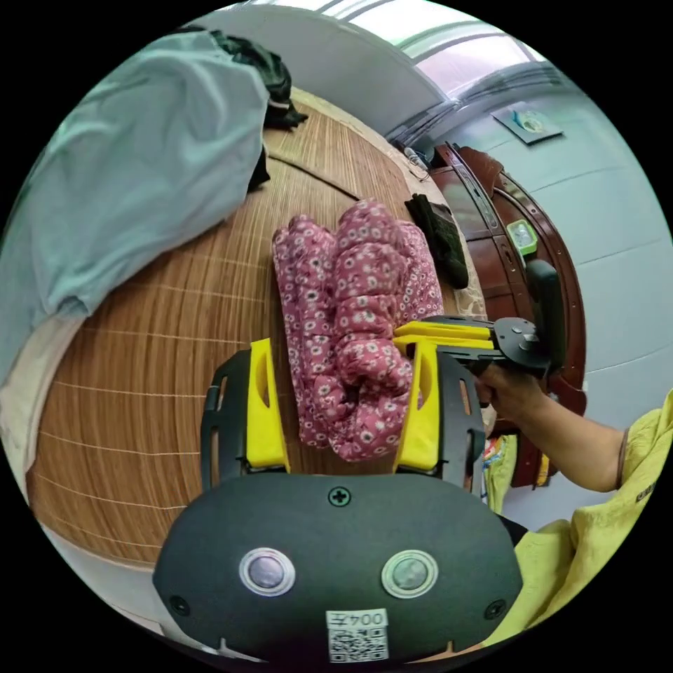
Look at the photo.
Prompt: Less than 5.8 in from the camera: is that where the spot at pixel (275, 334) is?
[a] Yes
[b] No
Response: b

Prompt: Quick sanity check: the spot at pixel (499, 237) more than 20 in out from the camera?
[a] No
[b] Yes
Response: b

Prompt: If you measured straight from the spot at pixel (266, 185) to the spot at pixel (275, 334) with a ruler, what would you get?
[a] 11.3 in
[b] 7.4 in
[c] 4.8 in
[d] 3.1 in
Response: a

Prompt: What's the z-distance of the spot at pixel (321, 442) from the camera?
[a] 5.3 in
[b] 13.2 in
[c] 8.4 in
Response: c

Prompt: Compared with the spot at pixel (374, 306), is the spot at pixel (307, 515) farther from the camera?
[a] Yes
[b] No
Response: b

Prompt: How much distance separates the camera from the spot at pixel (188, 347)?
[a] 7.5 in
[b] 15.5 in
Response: a

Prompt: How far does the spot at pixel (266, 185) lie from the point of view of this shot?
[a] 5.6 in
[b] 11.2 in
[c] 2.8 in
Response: b

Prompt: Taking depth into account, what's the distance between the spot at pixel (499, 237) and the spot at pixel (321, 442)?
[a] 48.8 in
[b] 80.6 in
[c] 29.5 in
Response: a

